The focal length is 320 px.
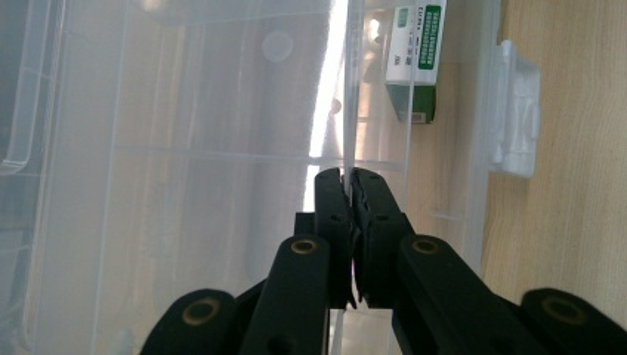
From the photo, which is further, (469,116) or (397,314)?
(469,116)

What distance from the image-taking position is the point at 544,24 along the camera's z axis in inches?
9.43

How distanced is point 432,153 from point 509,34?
108 mm

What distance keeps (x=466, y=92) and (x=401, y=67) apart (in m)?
0.10

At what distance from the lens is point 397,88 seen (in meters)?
0.19

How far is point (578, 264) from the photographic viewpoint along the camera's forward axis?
0.22 m

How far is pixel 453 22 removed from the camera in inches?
10.23

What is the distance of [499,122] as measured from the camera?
0.16 metres

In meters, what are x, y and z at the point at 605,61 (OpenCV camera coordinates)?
(0.208, -0.082, 0.226)

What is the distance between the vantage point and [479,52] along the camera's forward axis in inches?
9.94

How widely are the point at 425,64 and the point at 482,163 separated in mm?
62

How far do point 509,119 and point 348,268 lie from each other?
15.5 centimetres

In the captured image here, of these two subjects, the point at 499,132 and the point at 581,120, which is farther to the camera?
the point at 581,120

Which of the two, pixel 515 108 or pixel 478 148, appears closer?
pixel 478 148

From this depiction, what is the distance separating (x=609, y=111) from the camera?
224 mm

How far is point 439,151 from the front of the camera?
0.845 ft

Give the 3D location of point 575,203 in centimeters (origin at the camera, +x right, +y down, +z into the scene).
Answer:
(18.7, 1.9, 22.6)

